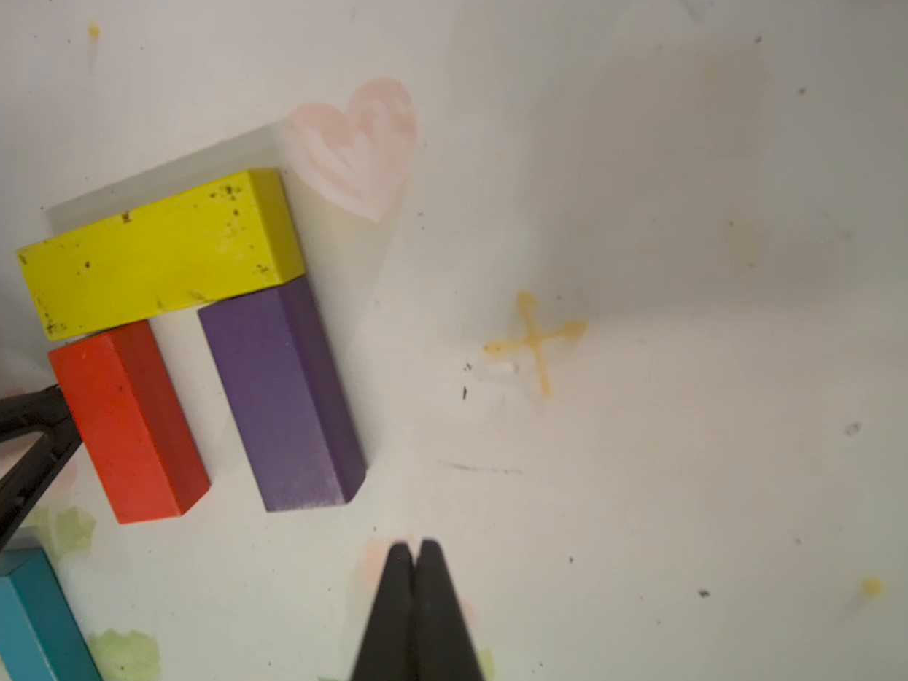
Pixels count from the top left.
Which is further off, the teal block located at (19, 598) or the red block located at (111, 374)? Farther: the teal block
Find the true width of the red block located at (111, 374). Just about 33 mm.
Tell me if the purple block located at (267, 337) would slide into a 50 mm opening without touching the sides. Yes.
